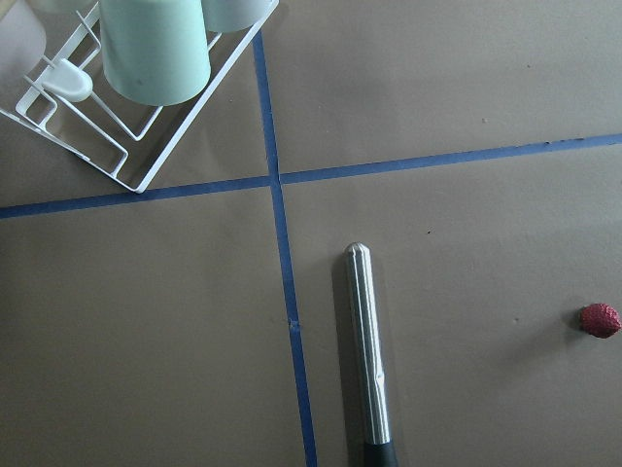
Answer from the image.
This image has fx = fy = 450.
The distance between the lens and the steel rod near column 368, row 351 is 15.4 inches.
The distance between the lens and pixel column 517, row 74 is 17.1 inches.
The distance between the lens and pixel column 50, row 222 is 15.7 inches.
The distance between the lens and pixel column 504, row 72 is 17.1 inches.
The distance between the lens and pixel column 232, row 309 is 15.9 inches.
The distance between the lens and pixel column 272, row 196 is 16.3 inches.
